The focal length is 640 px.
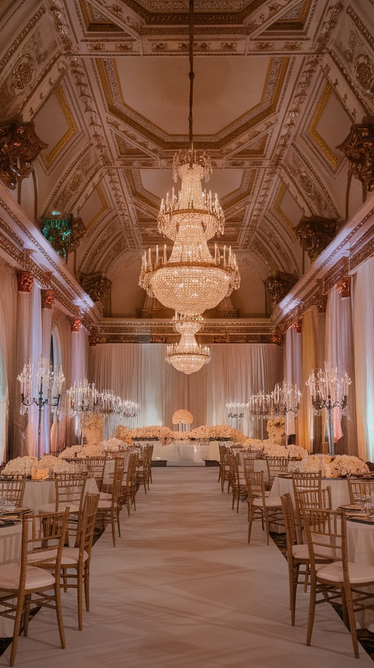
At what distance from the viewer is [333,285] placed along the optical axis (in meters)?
15.3

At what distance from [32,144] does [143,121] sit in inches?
162

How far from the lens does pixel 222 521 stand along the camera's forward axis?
997 centimetres

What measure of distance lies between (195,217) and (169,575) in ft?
15.5

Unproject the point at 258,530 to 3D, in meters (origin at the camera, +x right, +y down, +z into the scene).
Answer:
(1.02, 2.79, 9.27)

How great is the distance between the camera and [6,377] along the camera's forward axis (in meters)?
12.4

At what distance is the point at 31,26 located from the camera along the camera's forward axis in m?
9.61

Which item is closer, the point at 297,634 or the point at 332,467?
the point at 297,634

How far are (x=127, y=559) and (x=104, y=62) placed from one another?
28.2ft

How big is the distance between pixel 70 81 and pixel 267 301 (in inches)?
627

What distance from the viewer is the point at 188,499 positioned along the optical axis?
1294 centimetres

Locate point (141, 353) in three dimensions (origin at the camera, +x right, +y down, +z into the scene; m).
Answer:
(-1.85, 0.79, 26.10)

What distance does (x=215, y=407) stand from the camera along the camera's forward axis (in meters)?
26.1

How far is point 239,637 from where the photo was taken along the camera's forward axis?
475 centimetres

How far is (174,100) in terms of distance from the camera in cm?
1276

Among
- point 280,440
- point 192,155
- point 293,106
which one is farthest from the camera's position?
point 280,440

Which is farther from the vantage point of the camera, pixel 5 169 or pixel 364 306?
pixel 364 306

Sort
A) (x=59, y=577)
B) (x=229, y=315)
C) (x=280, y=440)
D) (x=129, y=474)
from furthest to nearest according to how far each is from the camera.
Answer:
(x=229, y=315), (x=280, y=440), (x=129, y=474), (x=59, y=577)

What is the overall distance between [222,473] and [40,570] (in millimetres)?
10595

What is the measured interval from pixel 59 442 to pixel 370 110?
1199 cm

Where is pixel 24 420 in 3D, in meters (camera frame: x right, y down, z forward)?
(-3.18, 1.68, 12.59)

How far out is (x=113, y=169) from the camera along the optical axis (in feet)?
53.4
